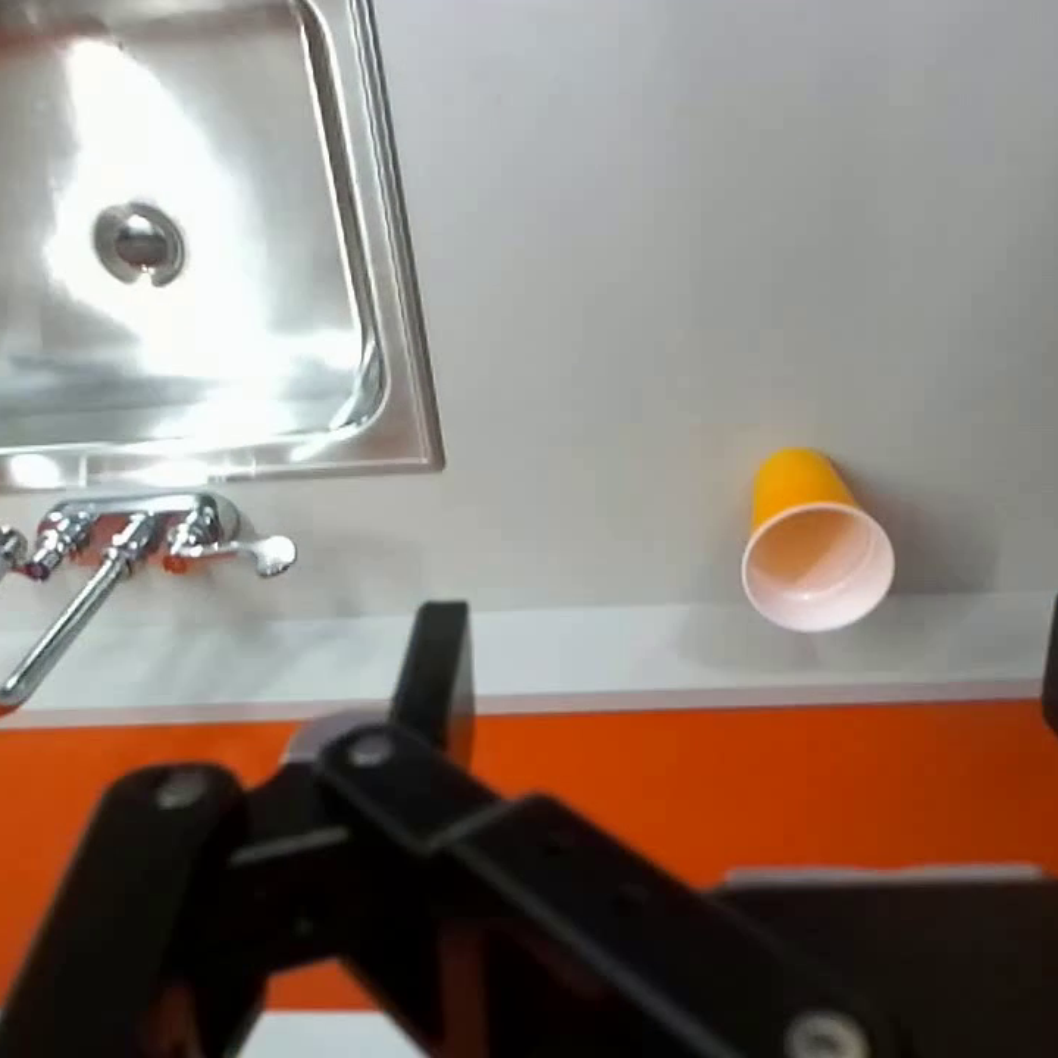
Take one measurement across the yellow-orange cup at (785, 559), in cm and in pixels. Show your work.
Physical span ≈ 9.0 cm
Endpoints: (745, 591), (857, 505)
Apparent span = √((857 - 745)² + (591 - 505)²) = 141 px
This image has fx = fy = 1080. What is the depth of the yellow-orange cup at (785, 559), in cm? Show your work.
Distance from the camera = focal length · physical span / apparent span = 1080 · 9.0 / 141 = 68.9 cm
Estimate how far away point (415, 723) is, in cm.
12.5
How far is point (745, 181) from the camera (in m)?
0.670
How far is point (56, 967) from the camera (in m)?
0.086
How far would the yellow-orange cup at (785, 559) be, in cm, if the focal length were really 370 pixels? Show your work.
Distance from the camera = focal length · physical span / apparent span = 370 · 9.0 / 141 = 23.6 cm
